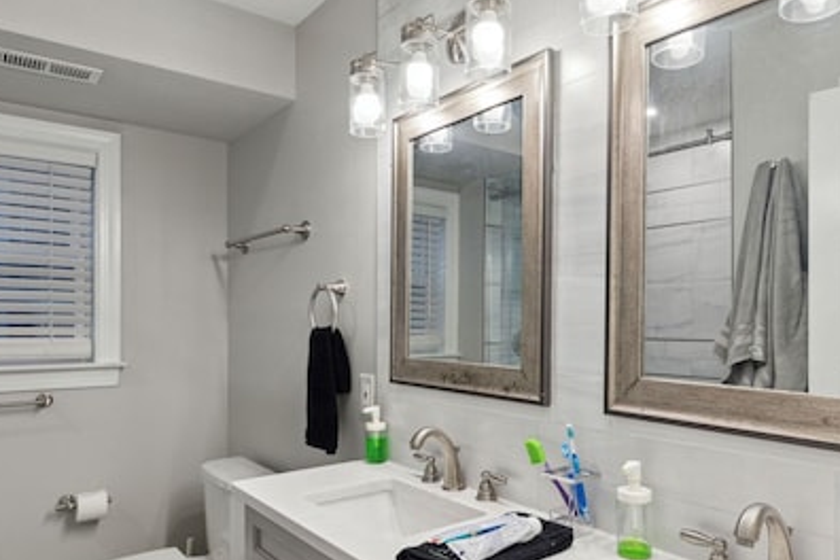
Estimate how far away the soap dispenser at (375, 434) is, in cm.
182.1
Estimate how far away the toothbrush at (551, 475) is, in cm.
130.2
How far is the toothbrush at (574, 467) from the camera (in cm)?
124.8
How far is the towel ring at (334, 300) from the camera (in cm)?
207.0
